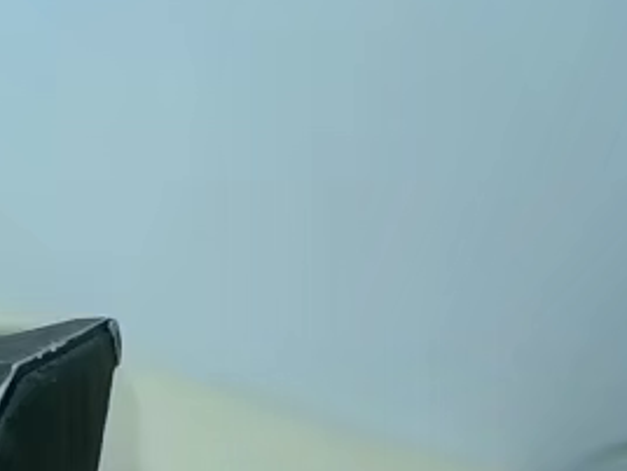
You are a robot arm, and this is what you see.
Point column 90, row 333 has a depth from the camera of 3.8 inches.
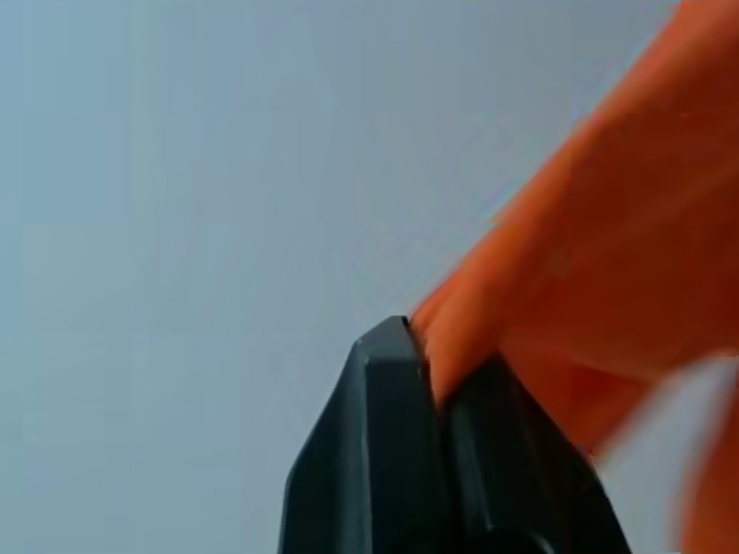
Point column 227, row 223 has a depth from the camera of 15.7 inches.
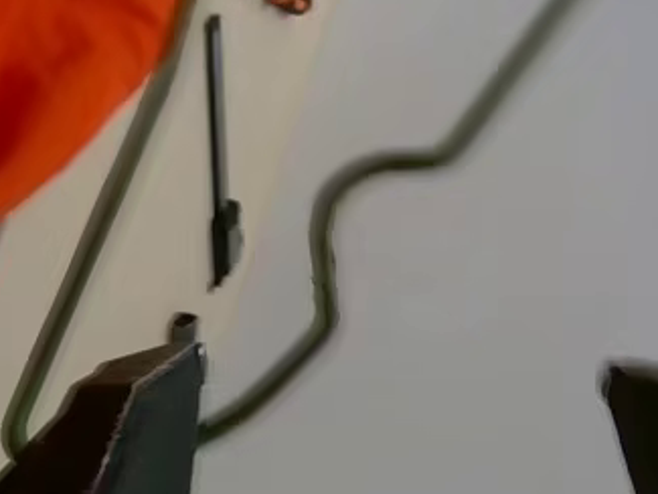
Point column 282, row 9 has a depth from the camera of 24.9 inches.
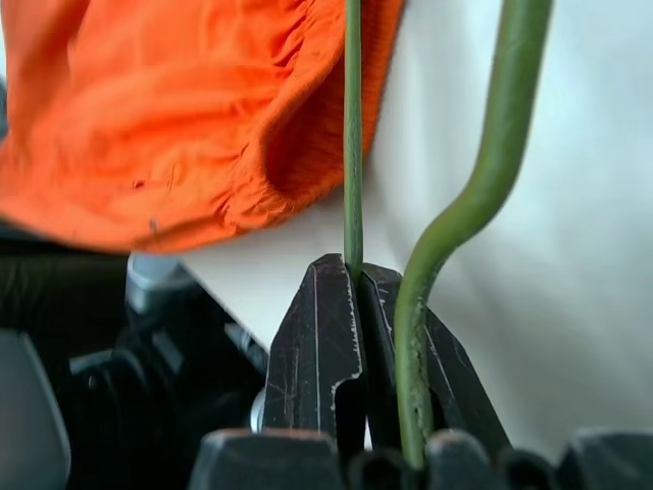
Point column 445, row 121 has a depth from the camera of 4.7 inches.
